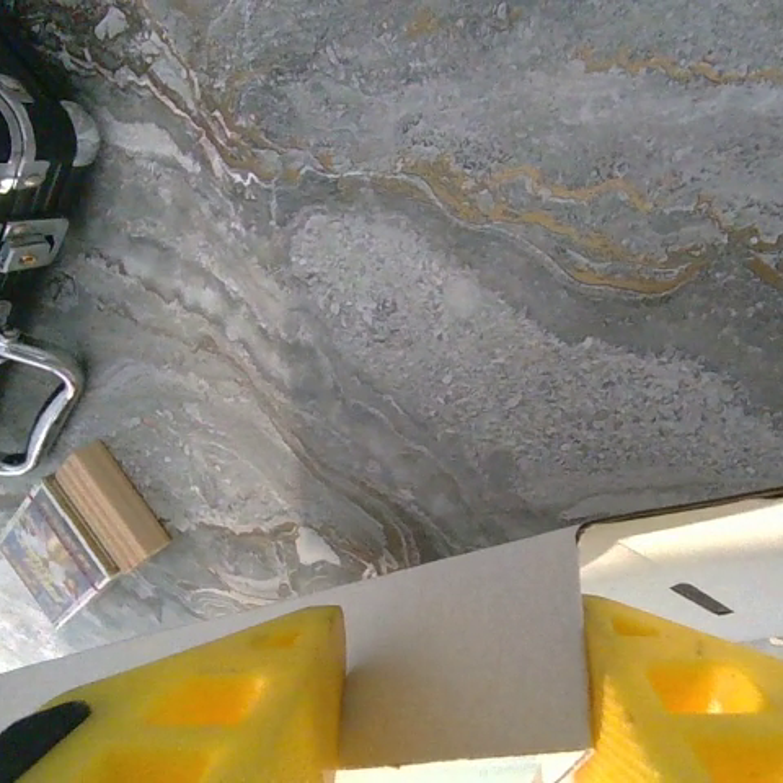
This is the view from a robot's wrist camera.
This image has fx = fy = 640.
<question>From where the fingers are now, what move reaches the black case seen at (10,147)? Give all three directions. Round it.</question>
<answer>left 0.14 meters, then up 0.06 meters, then forward 0.15 meters</answer>
